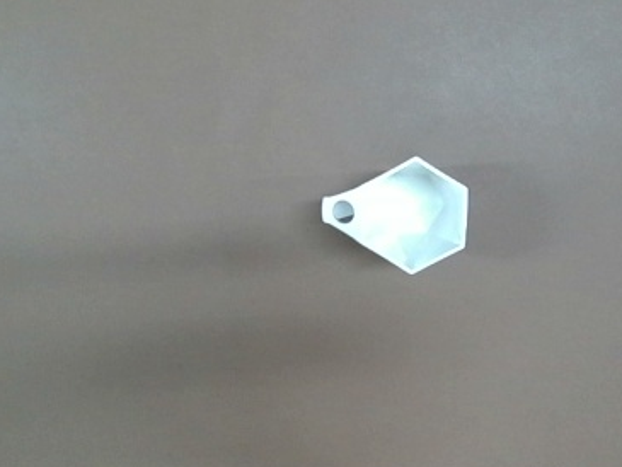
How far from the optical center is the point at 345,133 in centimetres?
57.6

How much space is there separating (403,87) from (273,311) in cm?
23.0

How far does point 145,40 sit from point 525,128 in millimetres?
336

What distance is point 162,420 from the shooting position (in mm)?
638

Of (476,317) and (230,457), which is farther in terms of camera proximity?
(230,457)

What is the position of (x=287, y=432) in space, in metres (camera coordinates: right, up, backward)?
(-0.021, -0.187, -0.624)

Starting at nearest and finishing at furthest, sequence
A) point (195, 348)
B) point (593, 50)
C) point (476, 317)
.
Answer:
1. point (593, 50)
2. point (476, 317)
3. point (195, 348)

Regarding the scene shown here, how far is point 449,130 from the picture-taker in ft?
1.847

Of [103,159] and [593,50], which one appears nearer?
[593,50]

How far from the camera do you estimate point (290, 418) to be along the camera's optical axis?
2.039 feet

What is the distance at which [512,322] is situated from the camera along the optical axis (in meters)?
0.580

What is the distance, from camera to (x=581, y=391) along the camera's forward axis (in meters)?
0.580

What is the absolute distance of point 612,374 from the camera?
57.4 centimetres

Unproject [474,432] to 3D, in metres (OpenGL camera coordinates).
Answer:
(0.153, -0.186, -0.600)

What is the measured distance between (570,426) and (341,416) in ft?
0.699

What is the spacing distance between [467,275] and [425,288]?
0.131ft

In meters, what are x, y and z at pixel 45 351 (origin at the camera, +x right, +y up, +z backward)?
(-0.247, -0.112, -0.643)

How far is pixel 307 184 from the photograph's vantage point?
587 millimetres

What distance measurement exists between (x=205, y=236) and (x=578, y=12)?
1.232 feet

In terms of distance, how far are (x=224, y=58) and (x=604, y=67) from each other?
324mm

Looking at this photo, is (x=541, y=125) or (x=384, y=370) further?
(x=384, y=370)

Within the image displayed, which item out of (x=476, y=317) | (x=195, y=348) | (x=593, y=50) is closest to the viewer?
(x=593, y=50)

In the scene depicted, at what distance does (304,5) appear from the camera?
0.564 m
